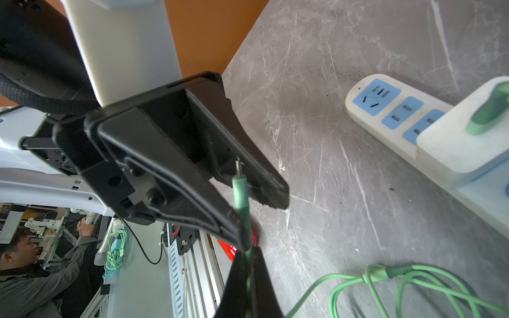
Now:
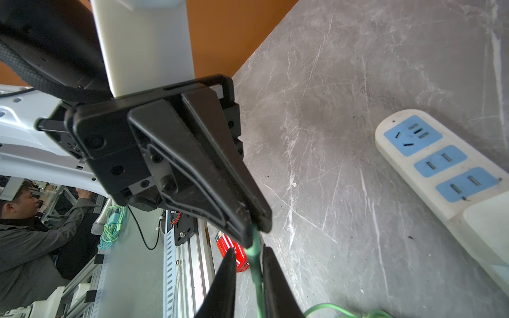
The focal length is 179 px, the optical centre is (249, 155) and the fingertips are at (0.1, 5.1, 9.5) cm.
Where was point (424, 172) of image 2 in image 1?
[390, 125]
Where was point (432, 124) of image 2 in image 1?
[391, 82]
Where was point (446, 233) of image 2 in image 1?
[421, 177]
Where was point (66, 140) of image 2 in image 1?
[54, 157]
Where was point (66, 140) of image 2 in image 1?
[54, 156]
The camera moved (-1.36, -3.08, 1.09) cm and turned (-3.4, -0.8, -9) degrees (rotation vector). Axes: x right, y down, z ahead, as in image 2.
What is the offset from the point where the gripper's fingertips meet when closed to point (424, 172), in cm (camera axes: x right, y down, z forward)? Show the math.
Match in image 1: (390, 125)
Lens distortion: small, but non-square pixels can throw off triangulation
Depth ≈ 16.7 cm
Right of the camera = (x - centre x) * depth / focal length = (424 - 249) * 16.7 / 179 = 16.3 cm
Down from the camera = (y - centre y) * depth / focal length = (172 - 155) * 16.7 / 179 = 1.6 cm
From the fingertips = (right, down, depth) - fingertips = (16.3, 1.6, 16.7) - (0.1, 5.1, 9.5) = (16.2, -3.5, 7.2) cm
Would the fingertips close on that exact spot? no
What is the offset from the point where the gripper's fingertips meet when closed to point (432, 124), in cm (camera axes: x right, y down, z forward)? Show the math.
Match in image 1: (391, 82)
Lens distortion: small, but non-square pixels can throw off triangulation
Depth ≈ 17.6 cm
Right of the camera ≈ 18.2 cm
Down from the camera ≈ -2.9 cm
From the fingertips = (right, down, depth) - fingertips = (18.2, -2.9, 17.6) - (0.1, 5.1, 9.5) = (18.1, -8.0, 8.1) cm
Would the fingertips close on that exact spot? no
